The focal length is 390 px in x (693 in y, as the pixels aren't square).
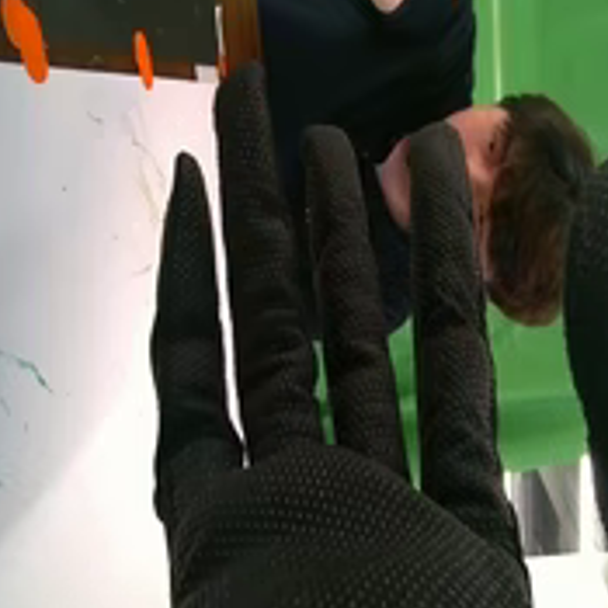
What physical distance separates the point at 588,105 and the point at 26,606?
65.15 inches

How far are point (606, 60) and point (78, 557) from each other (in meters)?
1.684

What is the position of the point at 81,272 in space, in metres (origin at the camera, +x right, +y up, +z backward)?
(-0.107, 0.009, -0.195)

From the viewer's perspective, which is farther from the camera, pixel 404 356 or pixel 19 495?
pixel 404 356

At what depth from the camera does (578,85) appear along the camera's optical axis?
4.252 ft

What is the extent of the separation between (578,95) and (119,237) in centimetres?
156.9

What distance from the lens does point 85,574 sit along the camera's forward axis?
0.191 metres

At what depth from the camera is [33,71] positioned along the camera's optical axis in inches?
6.83

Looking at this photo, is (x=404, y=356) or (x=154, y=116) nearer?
(x=154, y=116)

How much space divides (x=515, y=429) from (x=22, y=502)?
156.1 cm

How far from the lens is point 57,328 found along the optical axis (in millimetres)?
182

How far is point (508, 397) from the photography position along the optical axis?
1409mm

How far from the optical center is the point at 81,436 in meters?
0.192

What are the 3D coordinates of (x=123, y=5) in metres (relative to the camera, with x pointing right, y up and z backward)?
(-0.105, 0.098, -0.232)

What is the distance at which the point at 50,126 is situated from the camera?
0.595 ft

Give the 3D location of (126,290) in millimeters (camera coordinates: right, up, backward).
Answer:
(-99, 5, -226)

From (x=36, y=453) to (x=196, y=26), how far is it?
0.724 feet

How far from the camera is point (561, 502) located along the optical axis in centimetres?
309.0

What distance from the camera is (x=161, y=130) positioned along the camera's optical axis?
0.265 metres

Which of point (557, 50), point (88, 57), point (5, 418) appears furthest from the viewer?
point (557, 50)

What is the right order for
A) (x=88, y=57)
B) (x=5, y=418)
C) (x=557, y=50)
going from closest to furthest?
(x=5, y=418), (x=88, y=57), (x=557, y=50)

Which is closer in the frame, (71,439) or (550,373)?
(71,439)

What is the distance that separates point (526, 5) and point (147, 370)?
1.501m
